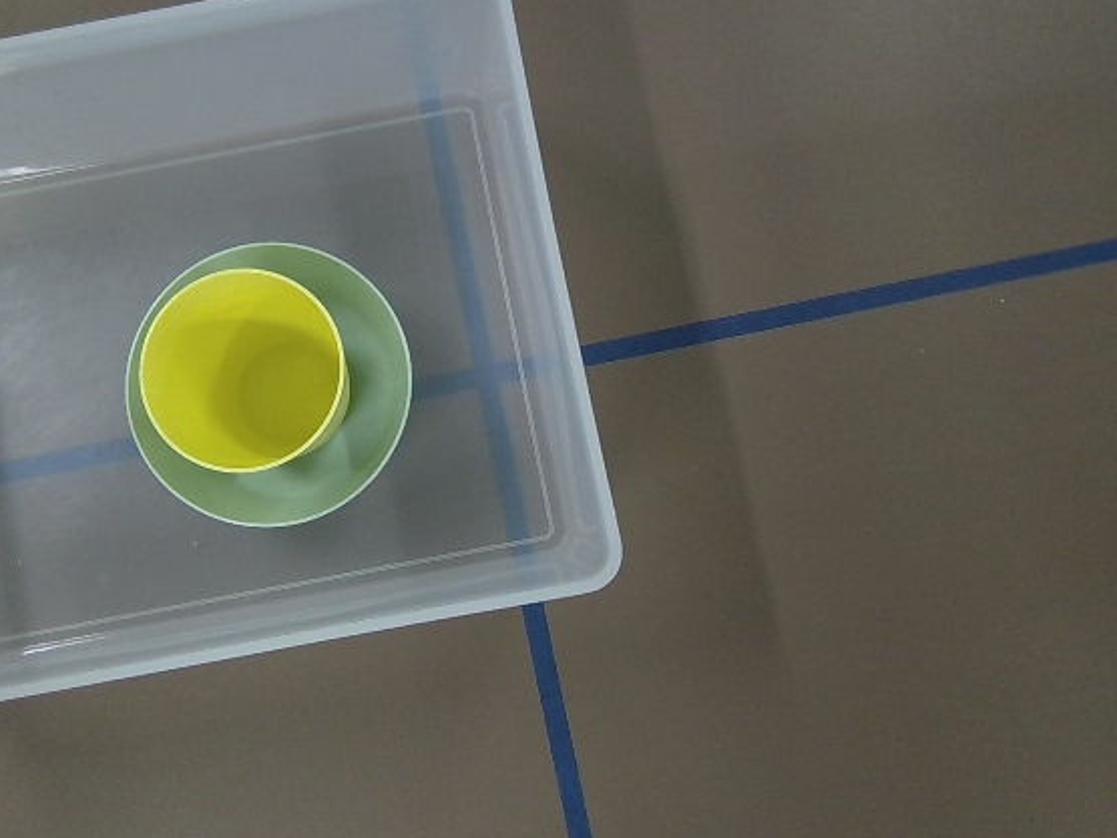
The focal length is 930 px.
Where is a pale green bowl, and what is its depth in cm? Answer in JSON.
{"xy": [310, 485], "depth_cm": 41.5}
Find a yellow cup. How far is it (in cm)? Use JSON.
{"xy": [244, 372], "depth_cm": 42.3}
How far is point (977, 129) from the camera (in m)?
0.439
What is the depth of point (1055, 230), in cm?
43.3
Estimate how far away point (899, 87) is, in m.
0.442
